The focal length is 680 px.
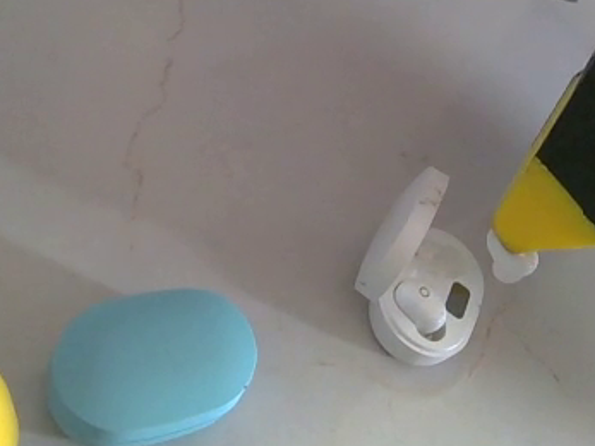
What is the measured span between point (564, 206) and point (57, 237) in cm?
16.9

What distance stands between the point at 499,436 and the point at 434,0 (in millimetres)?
271

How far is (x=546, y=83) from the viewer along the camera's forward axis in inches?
16.14

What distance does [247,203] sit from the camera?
0.897 feet

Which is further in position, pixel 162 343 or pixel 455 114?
pixel 455 114

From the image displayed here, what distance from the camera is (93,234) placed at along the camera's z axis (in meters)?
0.241

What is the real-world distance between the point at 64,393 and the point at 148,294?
3.7 centimetres

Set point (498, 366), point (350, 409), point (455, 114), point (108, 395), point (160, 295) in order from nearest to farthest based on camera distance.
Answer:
1. point (108, 395)
2. point (160, 295)
3. point (350, 409)
4. point (498, 366)
5. point (455, 114)

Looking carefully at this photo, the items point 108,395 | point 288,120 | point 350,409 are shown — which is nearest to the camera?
point 108,395

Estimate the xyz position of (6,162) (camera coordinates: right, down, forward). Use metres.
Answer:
(-0.103, -0.022, 0.243)

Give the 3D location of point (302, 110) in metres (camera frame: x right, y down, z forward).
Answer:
(0.003, -0.053, 0.313)

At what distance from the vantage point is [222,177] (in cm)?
27.5

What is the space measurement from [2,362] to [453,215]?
0.196 metres

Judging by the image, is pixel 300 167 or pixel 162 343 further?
pixel 300 167

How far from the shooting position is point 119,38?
29.4 centimetres

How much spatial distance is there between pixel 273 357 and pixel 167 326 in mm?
50

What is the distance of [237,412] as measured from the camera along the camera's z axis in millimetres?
226

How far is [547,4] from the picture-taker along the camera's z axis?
0.471 meters

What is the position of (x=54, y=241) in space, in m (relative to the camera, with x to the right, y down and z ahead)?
(-0.082, 0.006, 0.234)

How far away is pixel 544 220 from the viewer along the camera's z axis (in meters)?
0.220

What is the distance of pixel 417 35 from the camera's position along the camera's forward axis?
384mm

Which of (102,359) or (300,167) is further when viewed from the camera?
(300,167)

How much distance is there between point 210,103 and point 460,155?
0.131 m
